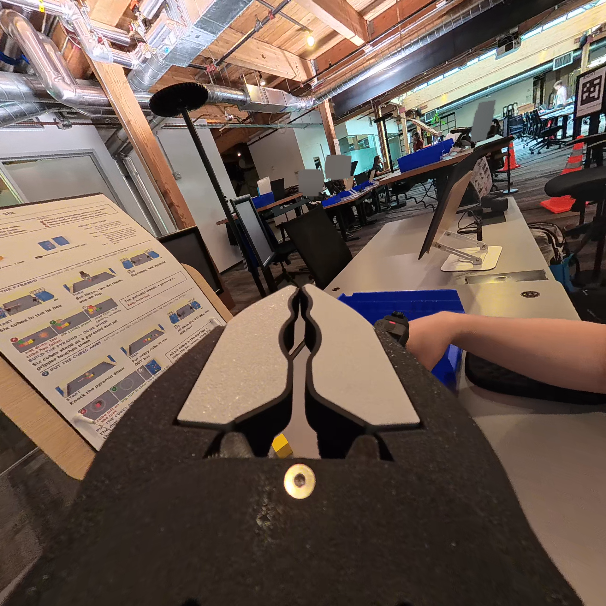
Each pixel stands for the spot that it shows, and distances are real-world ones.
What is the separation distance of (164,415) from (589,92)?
3.346 m

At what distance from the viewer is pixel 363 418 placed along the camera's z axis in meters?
0.065

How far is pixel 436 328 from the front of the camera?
0.365 metres

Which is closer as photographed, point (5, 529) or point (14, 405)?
point (14, 405)

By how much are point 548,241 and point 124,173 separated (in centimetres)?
531.8

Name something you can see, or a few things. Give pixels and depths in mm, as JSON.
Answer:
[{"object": "forearm", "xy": [491, 347], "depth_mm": 370}, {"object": "bin", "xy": [403, 303], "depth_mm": 633}, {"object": "instruction sheet", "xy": [82, 295], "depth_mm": 403}]

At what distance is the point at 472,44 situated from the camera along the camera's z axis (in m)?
4.427

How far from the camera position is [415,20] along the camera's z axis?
4335mm

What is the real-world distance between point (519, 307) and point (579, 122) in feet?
14.229

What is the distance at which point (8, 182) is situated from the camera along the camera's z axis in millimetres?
2727

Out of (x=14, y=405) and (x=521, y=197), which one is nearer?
(x=14, y=405)

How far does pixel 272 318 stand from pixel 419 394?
57 mm

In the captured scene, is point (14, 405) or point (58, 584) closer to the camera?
point (58, 584)

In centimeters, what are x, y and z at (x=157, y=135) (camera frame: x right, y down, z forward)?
(-263.3, -302.0, 458.6)

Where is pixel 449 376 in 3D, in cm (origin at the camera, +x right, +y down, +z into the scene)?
(25.2, 12.6, 43.7)

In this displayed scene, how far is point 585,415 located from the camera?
1.166 ft

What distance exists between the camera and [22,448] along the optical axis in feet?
6.674

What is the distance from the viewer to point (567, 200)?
2.783 m
